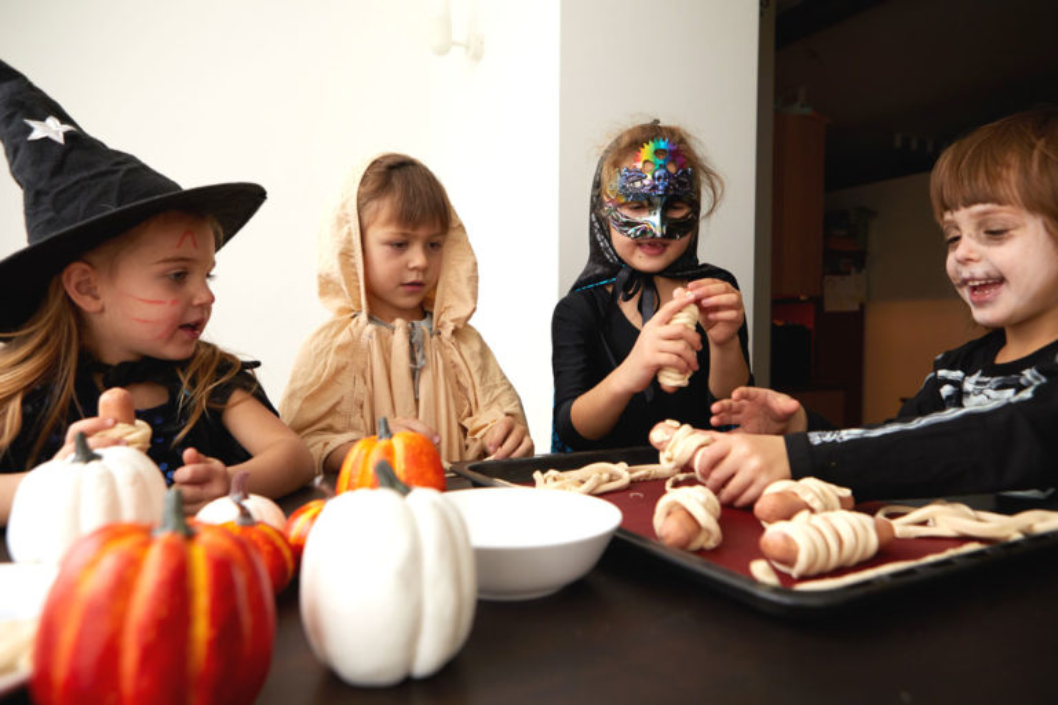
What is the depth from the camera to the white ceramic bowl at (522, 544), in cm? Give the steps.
Edge pixels: (462, 519), (622, 519)
True size across the view ≈ 14.4 cm
Size in the image = 622 − 462 = 160 px
Focal length ≈ 660 px
Depth = focal length × true size / size in the image = 660 × 14.4 / 160 = 59.4 cm
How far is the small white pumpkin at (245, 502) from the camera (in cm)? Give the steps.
Edge pixels: (196, 512), (286, 519)
True size across the view ≈ 8.5 cm
Size in the image = √((286 − 196)² + (519 − 512)²) = 90 px
Depth = focal length × true size / size in the image = 660 × 8.5 / 90 = 62.3 cm
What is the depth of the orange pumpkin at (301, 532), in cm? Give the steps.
Edge pixels: (325, 499), (295, 565)
True size across the view ≈ 6.9 cm
Size in the image = √((325 − 295)² + (565 − 499)²) = 72 px
Depth = focal length × true size / size in the image = 660 × 6.9 / 72 = 63.2 cm
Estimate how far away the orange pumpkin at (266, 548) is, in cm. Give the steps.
Edge pixels: (232, 501), (292, 579)
True size across the view ≈ 8.4 cm
Size in the image = √((292 − 232)² + (579 − 501)²) = 98 px
Depth = focal length × true size / size in the image = 660 × 8.4 / 98 = 56.6 cm
